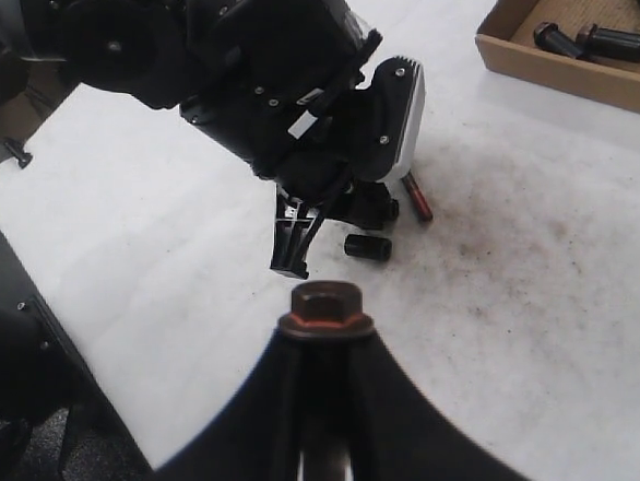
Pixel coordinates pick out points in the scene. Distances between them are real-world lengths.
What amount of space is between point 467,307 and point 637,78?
0.188 m

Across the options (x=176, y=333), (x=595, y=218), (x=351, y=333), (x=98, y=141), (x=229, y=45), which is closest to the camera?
(x=351, y=333)

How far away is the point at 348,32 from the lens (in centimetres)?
26.0

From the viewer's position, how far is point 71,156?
69.5cm

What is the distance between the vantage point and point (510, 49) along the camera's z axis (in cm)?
40.9

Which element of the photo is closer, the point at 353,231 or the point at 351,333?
the point at 351,333

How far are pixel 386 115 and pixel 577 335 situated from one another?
184 millimetres

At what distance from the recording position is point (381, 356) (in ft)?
0.333

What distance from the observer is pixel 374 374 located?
9.5cm

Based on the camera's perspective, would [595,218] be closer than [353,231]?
Yes

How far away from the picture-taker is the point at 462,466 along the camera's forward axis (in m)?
0.069

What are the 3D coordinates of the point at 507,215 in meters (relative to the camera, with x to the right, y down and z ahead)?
(0.137, -0.018, 0.395)

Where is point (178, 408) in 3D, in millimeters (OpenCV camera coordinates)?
(-117, 138, 454)

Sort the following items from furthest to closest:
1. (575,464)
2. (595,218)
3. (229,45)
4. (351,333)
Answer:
(595,218)
(575,464)
(229,45)
(351,333)

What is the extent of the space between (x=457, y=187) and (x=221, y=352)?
0.778 ft

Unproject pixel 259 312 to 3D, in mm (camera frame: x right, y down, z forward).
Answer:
(-51, 60, 458)

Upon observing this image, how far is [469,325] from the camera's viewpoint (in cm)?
37.4

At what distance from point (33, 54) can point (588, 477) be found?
360mm

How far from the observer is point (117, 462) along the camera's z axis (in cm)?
45.6

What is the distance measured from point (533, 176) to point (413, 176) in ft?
0.308

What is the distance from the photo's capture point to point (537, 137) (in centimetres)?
41.1

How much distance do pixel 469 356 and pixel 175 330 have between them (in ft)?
0.861

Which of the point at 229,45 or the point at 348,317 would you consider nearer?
the point at 348,317
